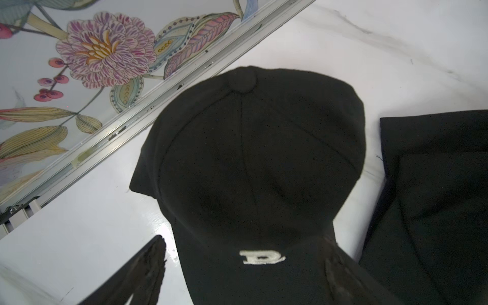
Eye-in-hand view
1. How far must the end effector travel sideways and vertically to aim directly at the black cap at (249,166)?
right by 0.5 cm; up by 3.5 cm
2. Give the depth of the black cap at (249,166) relative to the camera.
9.8 cm
